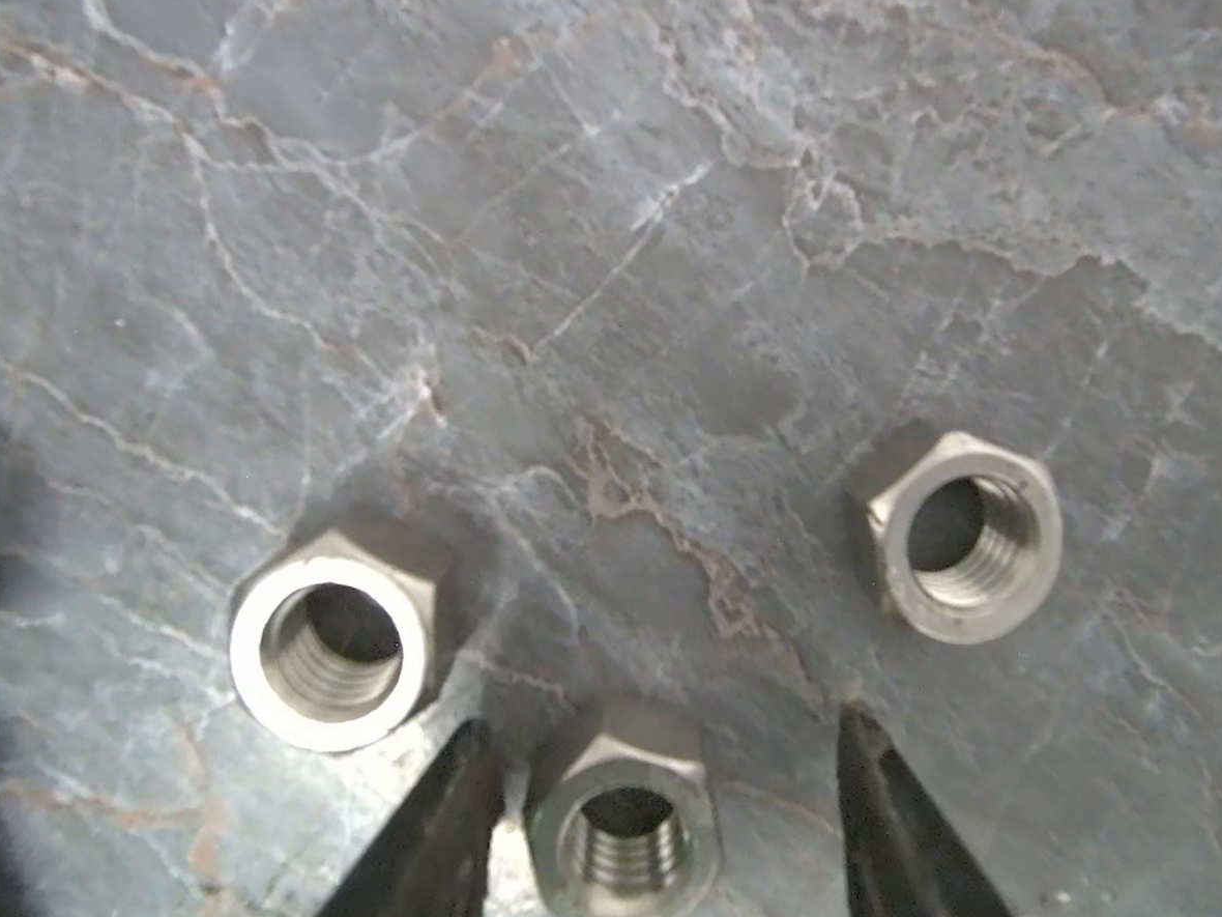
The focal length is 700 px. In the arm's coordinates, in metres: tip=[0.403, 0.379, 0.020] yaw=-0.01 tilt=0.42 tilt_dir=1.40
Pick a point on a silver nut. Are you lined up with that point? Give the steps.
Silver nut: pixel (622, 825)
Going straight down, the gripper lands at: (685, 775)
Gap right in the image: about -0.009 m
Gap up in the image: about -0.009 m
Image right, in the arm's axes = (cos(yaw), sin(yaw)) = (cos(-0.01), sin(-0.01)) = (1.000, -0.010)
Image up, in the arm's axes = (-sin(yaw), cos(yaw)) = (0.010, 1.000)
Move = gap right * image right + gap up * image up = -0.009 * (1.000, -0.010) + (-0.009) * (0.010, 1.000) = (-0.009, -0.009) m
New position = tip + move = (0.403, 0.379) + (-0.009, -0.009) = (0.394, 0.370) m
Distance to move = sqrt((-0.009)^2 + (-0.009)^2) = 0.013 m
Lined up (within 0.02 m)? 0.013 < 0.02, so yes
